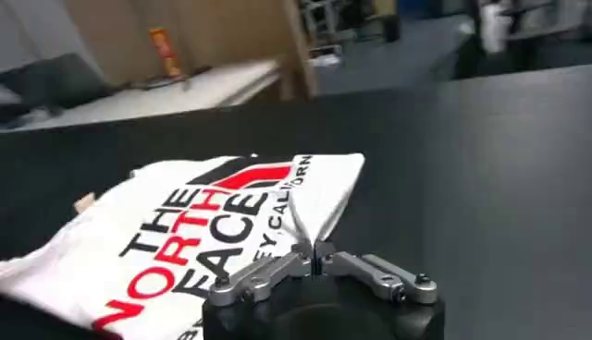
Input: I'd like the distance from the camera to pixel column 297, row 152.
(a) 19 cm (b) 40 cm (c) 83 cm (d) 9 cm
Output: b
Input: I'd like the distance from the camera to pixel column 441, row 110.
(a) 16 cm (b) 25 cm (c) 39 cm
Output: c
Input: I'd like the distance from the camera to pixel column 496, row 306.
(a) 16 cm (b) 28 cm
Output: a
Input: I'd like the distance from the camera to pixel column 160, row 127.
(a) 637 cm (b) 69 cm (c) 145 cm (d) 304 cm
Output: b
Input: I'd like the distance from the camera to pixel column 568, row 191.
(a) 22 cm (b) 12 cm (c) 76 cm (d) 41 cm
Output: a
